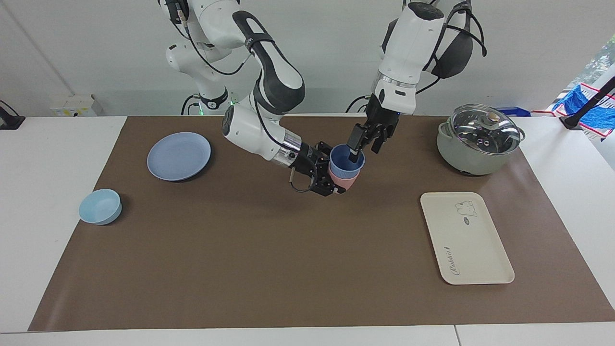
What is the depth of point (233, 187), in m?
1.037
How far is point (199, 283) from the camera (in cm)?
84.2
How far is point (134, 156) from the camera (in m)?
1.104
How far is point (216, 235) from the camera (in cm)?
92.7
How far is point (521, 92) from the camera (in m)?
2.009
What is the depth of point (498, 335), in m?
0.780
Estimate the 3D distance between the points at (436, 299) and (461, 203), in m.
0.351
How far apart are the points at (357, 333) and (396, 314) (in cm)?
11.9
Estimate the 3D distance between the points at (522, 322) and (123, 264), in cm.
114.1
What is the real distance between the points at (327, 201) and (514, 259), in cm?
60.0
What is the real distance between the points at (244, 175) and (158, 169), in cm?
30.7
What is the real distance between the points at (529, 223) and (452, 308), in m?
0.427
